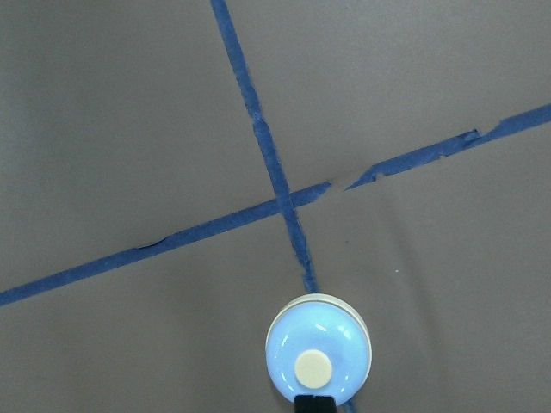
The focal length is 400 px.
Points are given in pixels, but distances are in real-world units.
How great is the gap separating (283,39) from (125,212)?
0.528 ft

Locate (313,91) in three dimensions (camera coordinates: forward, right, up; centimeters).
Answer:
(26.0, 2.4, 7.4)

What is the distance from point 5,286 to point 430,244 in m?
0.30

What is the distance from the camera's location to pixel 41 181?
29.3 cm

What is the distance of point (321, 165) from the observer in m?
0.26

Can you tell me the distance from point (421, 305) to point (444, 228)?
0.160 feet

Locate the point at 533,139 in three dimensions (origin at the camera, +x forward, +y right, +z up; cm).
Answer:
(23.6, 15.2, 3.9)

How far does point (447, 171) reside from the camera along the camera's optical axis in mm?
243

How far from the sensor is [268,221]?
262mm

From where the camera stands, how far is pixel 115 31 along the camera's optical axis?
0.942 feet

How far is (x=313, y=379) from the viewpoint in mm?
211

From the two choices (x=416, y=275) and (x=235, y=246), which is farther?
(x=235, y=246)

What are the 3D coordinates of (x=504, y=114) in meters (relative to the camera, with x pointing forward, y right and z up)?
(0.239, 0.137, 0.054)

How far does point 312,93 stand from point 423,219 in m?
0.11

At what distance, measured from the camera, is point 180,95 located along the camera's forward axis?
0.28m

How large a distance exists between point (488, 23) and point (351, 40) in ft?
0.27

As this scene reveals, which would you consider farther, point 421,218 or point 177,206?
point 177,206

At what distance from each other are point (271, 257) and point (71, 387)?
6.80 inches

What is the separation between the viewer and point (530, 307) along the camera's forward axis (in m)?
0.23

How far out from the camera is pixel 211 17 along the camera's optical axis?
27.5 centimetres

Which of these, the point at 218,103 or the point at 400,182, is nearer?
the point at 400,182
